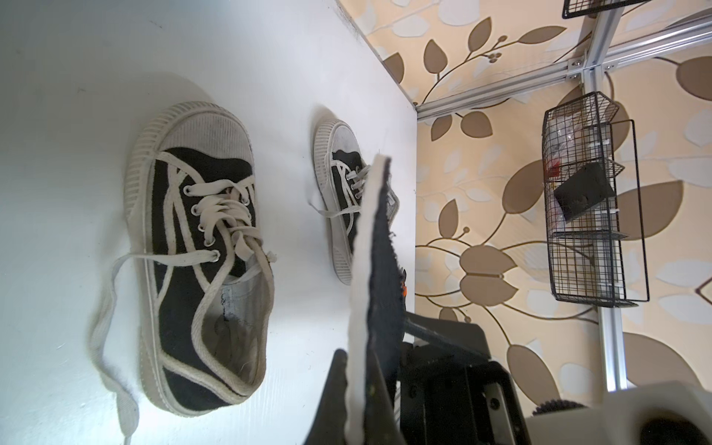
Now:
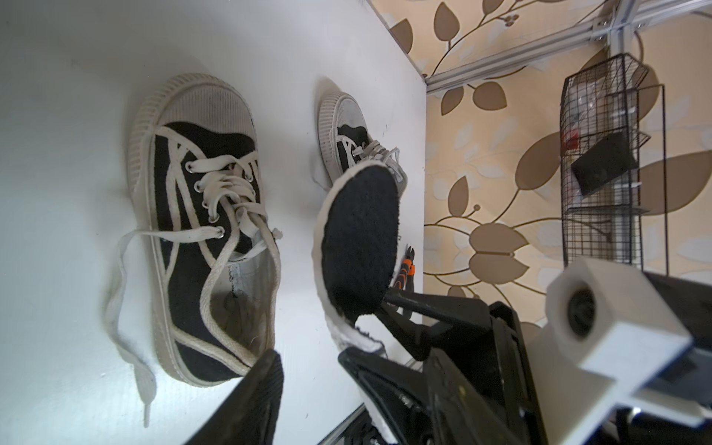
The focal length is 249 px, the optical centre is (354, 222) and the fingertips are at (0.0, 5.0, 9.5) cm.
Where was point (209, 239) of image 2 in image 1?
[204, 263]
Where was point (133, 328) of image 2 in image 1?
[119, 353]
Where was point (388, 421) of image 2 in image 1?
out of view
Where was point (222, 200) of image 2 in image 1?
[218, 223]
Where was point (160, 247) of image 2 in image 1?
[154, 270]
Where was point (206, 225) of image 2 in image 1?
[201, 248]
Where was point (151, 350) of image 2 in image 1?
[136, 377]
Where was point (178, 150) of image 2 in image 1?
[177, 175]
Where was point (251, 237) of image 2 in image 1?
[245, 261]
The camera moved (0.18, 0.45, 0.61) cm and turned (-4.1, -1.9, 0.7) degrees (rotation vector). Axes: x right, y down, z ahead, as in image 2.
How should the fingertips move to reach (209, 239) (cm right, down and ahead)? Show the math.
Same point in image 1: (204, 263)
Lens distortion: small
With the camera's turn undone = (204, 263) rotated by (4.1, 1.9, -0.7) degrees = (217, 246)
Parallax in x = 217 - 209 = 8 px, too small to triangulate
Depth by eye ≈ 17.7 cm
Right of the camera = (x - centre x) · depth / focal length = (209 - 354) · 17.7 / 249 = -10.3 cm
Down from the camera = (y - centre y) · depth / focal length = (239 - 222) · 17.7 / 249 = 1.2 cm
From the fingertips = (right, down, depth) - fingertips = (-10.3, 1.2, 17.7) - (0.0, 5.0, 9.5) = (-10.3, -3.8, 8.2) cm
Is that point where the fingertips would close? no
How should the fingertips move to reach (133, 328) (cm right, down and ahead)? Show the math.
Same point in image 1: (119, 353)
Lens distortion: small, but non-square pixels can throw off triangulation
Depth by eye ≈ 19.4 cm
Right of the camera ≈ -17.3 cm
Down from the camera ≈ 7.8 cm
From the fingertips = (right, down, depth) - fingertips = (-17.3, 7.8, 19.4) - (0.0, 5.0, 9.5) = (-17.3, 2.8, 9.9) cm
Is that point where the fingertips would close? no
